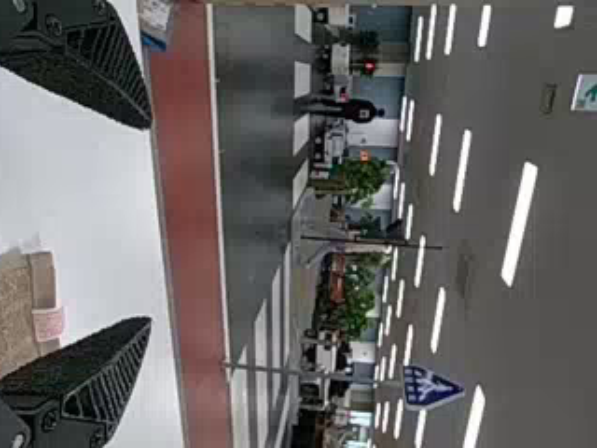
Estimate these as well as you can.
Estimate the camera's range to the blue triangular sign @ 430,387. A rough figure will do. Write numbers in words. Three hundred eighteen centimetres
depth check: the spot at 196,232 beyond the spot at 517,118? No
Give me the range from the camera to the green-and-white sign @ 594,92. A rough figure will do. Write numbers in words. Two hundred fifty centimetres
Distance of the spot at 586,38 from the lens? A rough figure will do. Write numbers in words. Two hundred ninety-three centimetres
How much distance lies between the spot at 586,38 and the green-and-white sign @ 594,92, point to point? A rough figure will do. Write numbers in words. Seventy-four centimetres
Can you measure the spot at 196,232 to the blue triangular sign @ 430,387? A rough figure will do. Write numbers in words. Two hundred eighteen centimetres
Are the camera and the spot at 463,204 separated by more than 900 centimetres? No
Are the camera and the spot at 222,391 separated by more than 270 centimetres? Yes
